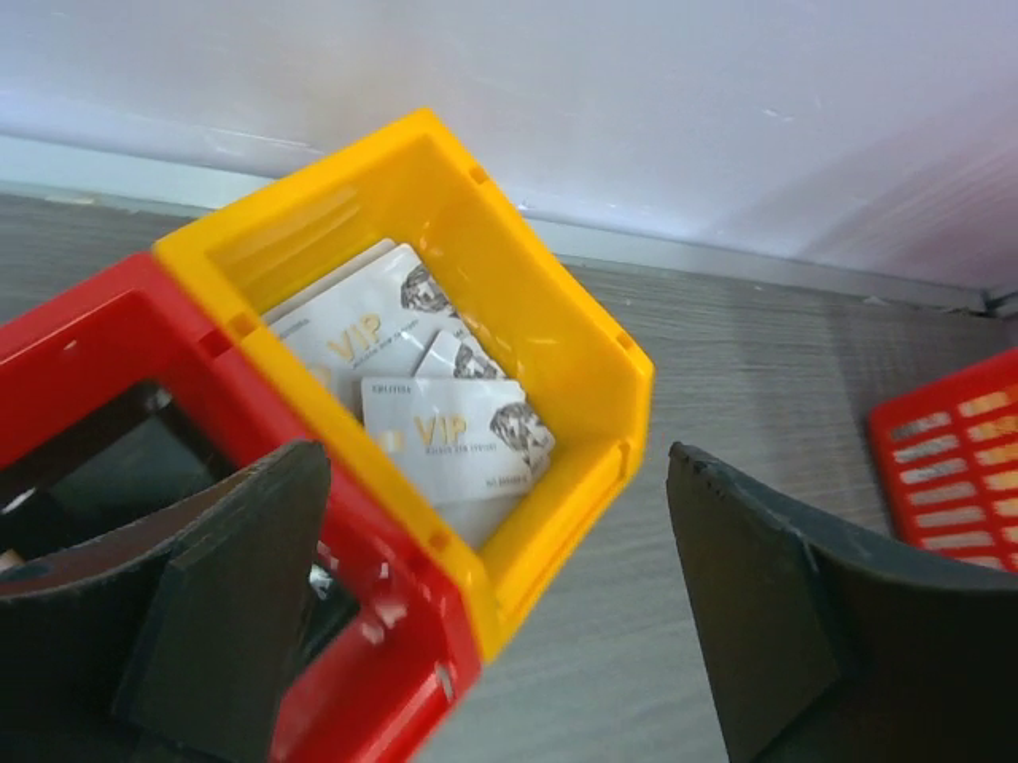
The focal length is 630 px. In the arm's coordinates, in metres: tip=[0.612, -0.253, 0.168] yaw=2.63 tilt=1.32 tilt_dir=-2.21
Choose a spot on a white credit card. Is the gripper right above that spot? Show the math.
White credit card: pixel (468, 437)
Where the gripper would land: (422, 506)
Error right in the picture ≈ 0.042 m
Error up in the picture ≈ 0.049 m
Picture right, in the arm's axes = (cos(yaw), sin(yaw)) = (cos(2.63), sin(2.63)) = (-0.872, 0.490)
Picture up, in the arm's axes = (-sin(yaw), cos(yaw)) = (-0.490, -0.872)
Move = error right × picture right + error up × picture up = 0.042 × (-0.872, 0.490) + 0.049 × (-0.490, -0.872) = (-0.061, -0.022) m
Goal = tip + move = (0.612, -0.253) + (-0.061, -0.022) = (0.551, -0.275) m
Distance to move = √((-0.061)² + (-0.022)²) = 0.065 m
Lined up (within 0.02 m)? 0.065 ≥ 0.02, so no
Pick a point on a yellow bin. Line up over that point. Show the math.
Yellow bin: pixel (404, 183)
Where the gripper would land: (422, 506)
Error right in the picture ≈ -0.009 m
Error up in the picture ≈ 0.137 m
Picture right, in the arm's axes = (cos(yaw), sin(yaw)) = (cos(2.63), sin(2.63)) = (-0.872, 0.490)
Picture up, in the arm's axes = (-sin(yaw), cos(yaw)) = (-0.490, -0.872)
Move = error right × picture right + error up × picture up = -0.009 × (-0.872, 0.490) + 0.137 × (-0.490, -0.872) = (-0.059, -0.124) m
Goal = tip + move = (0.612, -0.253) + (-0.059, -0.124) = (0.553, -0.377) m
Distance to move = √((-0.059)² + (-0.124)²) = 0.137 m
Lined up before moving (within 0.02 m)? 0.137 ≥ 0.02, so no
